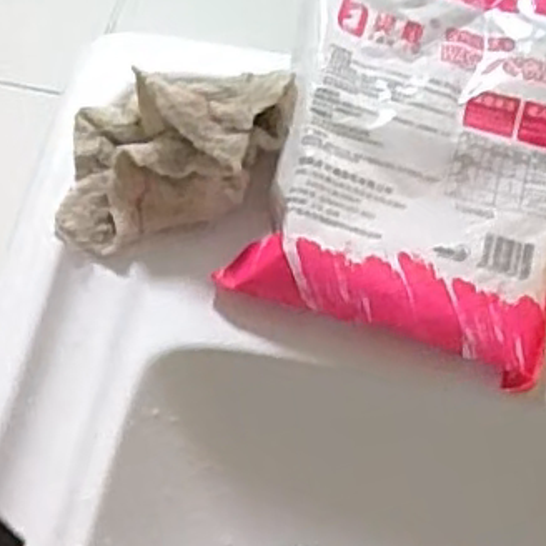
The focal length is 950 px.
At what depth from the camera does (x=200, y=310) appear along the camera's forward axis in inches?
19.34

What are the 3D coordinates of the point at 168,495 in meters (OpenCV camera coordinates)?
(-0.054, 0.116, 0.490)

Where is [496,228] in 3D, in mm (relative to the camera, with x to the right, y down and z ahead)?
(113, -22, 478)

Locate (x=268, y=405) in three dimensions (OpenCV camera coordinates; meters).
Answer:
(-0.002, 0.070, 0.498)

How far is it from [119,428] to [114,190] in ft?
0.39

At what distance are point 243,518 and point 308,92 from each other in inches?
9.17

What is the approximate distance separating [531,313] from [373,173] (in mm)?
106

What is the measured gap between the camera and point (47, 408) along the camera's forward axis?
0.45 meters

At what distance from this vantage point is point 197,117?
465mm

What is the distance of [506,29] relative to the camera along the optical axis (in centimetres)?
51.5

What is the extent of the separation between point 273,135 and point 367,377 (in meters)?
0.14

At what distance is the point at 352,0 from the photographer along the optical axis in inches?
20.40

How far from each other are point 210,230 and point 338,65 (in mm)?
109

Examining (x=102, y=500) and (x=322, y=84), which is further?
(x=322, y=84)

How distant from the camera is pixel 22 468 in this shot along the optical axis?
435 millimetres

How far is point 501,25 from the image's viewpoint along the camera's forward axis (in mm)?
516

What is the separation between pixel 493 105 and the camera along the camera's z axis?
0.50 metres

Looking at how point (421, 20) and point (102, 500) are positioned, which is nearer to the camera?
point (102, 500)

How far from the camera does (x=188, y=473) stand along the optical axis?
50.4 cm

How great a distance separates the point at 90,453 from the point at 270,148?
17.9 centimetres
